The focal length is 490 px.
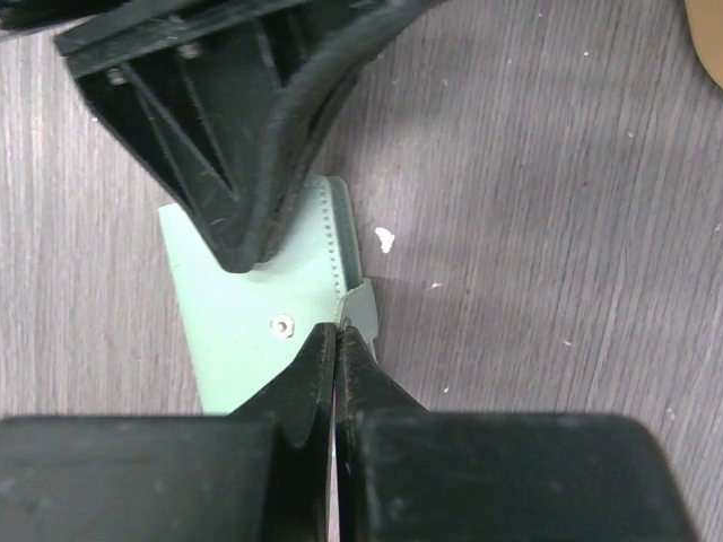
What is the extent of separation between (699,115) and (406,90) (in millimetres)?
102

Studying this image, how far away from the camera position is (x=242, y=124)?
0.128 m

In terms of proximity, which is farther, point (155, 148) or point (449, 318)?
point (449, 318)

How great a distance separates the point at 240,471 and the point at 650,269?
19.0 cm

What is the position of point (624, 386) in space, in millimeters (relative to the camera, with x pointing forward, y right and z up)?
(192, 102, -45)

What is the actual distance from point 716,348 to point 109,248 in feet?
0.826

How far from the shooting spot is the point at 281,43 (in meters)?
0.104

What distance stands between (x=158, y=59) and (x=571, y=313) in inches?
6.48

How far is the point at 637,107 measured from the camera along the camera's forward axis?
0.176m

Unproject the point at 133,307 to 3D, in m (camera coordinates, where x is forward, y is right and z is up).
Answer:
(0.220, -0.105, -0.017)

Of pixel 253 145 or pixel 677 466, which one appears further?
pixel 677 466

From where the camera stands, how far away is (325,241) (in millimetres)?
174

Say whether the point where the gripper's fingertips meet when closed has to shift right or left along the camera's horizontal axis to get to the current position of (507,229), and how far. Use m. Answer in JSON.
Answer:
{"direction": "right", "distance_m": 0.064}

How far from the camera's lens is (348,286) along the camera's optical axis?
18.0 centimetres

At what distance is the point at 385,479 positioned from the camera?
3.3cm

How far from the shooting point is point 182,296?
0.631 ft

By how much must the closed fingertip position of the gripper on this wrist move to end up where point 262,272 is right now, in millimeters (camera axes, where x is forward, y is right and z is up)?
(31, -28, 19)

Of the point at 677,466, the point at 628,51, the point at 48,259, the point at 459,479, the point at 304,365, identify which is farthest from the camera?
the point at 48,259

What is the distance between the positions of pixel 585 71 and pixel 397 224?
0.282 ft

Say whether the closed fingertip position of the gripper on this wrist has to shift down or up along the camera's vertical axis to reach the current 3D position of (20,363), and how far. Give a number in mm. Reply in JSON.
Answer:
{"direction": "down", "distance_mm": 26}

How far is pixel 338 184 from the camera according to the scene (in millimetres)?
186

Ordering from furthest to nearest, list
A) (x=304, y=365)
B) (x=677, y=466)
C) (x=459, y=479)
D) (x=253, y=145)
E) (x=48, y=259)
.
(x=48, y=259) → (x=677, y=466) → (x=253, y=145) → (x=304, y=365) → (x=459, y=479)

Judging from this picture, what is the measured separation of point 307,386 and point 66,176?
0.602 ft

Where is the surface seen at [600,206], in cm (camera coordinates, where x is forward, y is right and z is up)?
(18.3, 8.8, 2.4)

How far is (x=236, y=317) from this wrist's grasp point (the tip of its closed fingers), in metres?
0.053

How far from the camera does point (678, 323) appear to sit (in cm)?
18.5
